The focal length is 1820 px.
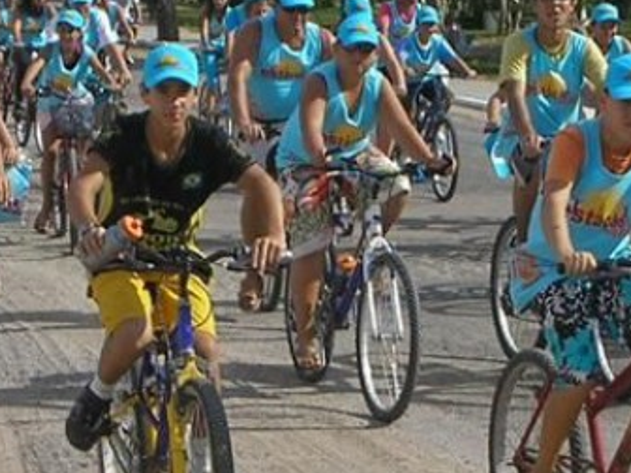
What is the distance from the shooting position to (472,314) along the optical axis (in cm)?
1130

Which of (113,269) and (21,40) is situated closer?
(113,269)

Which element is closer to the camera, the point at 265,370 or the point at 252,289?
the point at 252,289

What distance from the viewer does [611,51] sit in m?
12.6

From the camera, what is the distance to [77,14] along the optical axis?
49.0 ft

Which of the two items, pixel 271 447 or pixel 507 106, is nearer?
pixel 271 447

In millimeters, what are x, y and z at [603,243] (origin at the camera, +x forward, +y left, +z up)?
(6300, -987, -23)

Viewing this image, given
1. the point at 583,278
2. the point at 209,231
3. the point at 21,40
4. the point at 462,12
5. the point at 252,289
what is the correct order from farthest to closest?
1. the point at 462,12
2. the point at 21,40
3. the point at 209,231
4. the point at 252,289
5. the point at 583,278

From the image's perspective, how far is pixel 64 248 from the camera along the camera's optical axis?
14.2m

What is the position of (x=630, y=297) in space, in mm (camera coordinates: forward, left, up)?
(5976, -1021, -198)

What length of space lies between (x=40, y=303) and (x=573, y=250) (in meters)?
6.33

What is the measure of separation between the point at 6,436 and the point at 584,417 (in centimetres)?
326

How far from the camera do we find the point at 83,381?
9.50 m

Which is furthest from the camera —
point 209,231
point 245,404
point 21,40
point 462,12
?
point 462,12

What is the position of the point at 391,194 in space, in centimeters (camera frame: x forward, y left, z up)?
(922, -38, 21)

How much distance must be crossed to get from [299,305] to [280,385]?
1.51 ft

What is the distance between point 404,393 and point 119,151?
2554 millimetres

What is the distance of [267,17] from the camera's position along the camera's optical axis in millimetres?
11443

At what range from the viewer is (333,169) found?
894 cm

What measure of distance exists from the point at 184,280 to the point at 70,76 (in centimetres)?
826

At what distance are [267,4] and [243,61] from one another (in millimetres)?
7923

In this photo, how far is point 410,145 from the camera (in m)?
8.86

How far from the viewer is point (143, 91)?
6.46 metres
